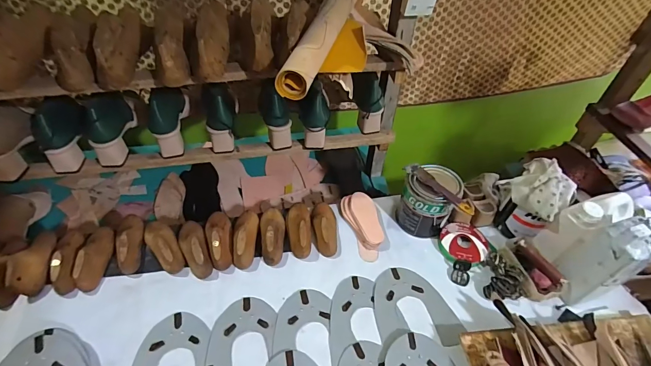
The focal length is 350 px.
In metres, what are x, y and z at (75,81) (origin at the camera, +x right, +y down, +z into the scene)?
(-0.404, -0.164, 0.560)

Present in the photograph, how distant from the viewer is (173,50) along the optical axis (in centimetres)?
56.3

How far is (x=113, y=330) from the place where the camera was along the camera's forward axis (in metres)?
0.608

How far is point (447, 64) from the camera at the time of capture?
1.128 meters

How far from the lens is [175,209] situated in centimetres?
96.1

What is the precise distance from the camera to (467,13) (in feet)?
3.336

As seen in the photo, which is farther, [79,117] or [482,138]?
[482,138]

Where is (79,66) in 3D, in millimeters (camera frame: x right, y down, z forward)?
(-393, -186, 552)

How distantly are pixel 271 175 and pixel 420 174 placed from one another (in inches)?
20.29

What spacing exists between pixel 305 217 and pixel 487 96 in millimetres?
919

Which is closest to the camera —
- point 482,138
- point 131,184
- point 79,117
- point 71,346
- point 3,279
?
point 71,346

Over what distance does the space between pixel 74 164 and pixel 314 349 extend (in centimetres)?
59.7

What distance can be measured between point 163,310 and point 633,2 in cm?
157.7

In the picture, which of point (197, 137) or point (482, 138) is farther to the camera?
point (482, 138)

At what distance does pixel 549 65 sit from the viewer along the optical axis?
1220mm

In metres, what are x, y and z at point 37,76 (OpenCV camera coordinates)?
(-0.496, -0.183, 0.595)

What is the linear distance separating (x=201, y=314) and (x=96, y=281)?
0.216 m

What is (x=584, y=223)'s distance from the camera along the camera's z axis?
0.621 metres

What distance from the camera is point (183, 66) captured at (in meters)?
0.584

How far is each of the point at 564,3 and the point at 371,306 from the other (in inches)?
42.45

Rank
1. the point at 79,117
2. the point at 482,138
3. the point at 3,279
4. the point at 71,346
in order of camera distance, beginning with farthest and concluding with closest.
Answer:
1. the point at 482,138
2. the point at 79,117
3. the point at 3,279
4. the point at 71,346

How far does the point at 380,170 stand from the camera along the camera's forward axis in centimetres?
105.3

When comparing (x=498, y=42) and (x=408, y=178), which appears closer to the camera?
(x=408, y=178)
